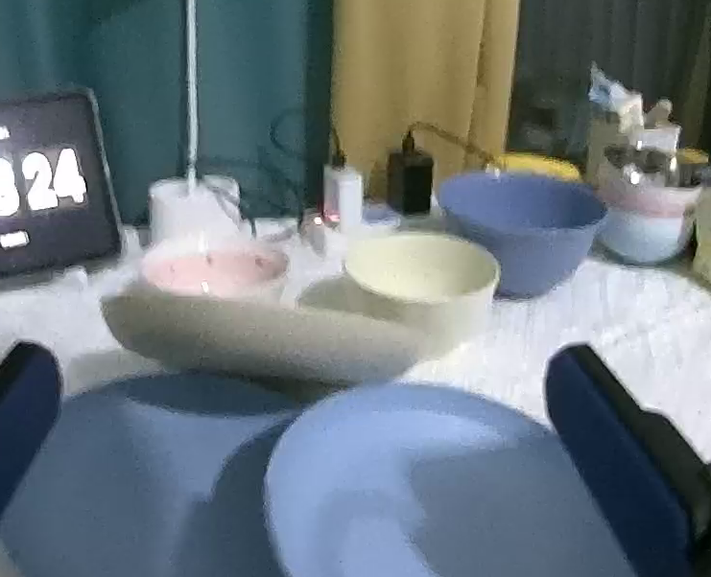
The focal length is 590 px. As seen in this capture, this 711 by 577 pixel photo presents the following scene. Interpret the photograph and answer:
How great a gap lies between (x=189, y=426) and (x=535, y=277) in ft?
1.035

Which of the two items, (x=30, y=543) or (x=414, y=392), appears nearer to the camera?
(x=30, y=543)

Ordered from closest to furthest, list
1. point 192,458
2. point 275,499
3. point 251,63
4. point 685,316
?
point 275,499
point 192,458
point 685,316
point 251,63

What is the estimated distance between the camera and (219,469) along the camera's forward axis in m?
0.328

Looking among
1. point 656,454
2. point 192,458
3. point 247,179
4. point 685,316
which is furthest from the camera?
point 247,179

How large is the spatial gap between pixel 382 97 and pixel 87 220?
1.105 feet

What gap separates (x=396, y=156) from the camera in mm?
622

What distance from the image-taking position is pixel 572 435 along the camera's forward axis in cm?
10.6

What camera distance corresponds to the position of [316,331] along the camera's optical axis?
0.277m

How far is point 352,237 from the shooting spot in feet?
1.989

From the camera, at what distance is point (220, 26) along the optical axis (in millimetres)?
537

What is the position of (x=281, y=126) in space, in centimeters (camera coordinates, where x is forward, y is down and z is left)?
(63.2, -17.9, 8.1)

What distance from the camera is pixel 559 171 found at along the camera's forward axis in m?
0.674

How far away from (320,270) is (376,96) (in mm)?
203

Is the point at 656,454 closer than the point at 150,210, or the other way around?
the point at 656,454

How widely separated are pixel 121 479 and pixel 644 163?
1.916 ft

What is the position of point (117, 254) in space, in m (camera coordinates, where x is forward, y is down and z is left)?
(0.533, -0.028, 0.227)

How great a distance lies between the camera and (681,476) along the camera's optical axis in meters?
0.077

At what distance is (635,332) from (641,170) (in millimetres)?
213

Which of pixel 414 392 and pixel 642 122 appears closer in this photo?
pixel 414 392

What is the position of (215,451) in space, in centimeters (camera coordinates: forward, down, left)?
(34.0, 10.1, 8.1)

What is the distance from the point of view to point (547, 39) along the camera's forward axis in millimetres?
977

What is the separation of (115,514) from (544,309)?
15.31 inches
